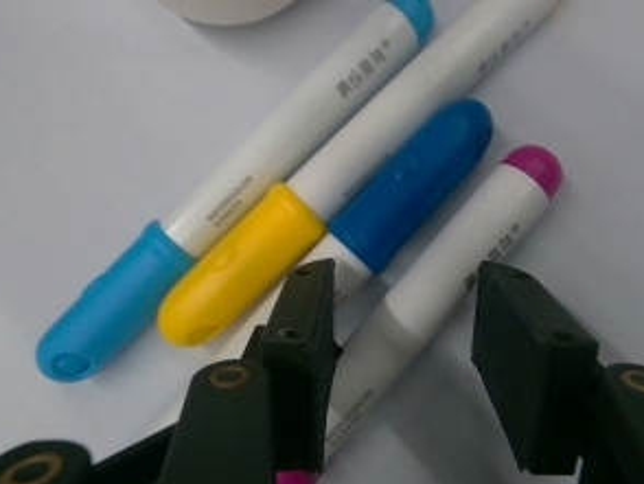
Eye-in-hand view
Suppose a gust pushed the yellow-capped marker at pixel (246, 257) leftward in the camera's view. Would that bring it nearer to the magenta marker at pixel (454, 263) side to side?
No.
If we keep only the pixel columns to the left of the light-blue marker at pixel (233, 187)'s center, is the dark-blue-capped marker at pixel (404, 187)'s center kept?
No.
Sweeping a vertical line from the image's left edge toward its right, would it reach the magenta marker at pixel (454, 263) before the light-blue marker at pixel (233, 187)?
No.
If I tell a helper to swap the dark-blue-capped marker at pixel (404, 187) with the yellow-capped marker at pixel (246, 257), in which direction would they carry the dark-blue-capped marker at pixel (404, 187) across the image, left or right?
Left.
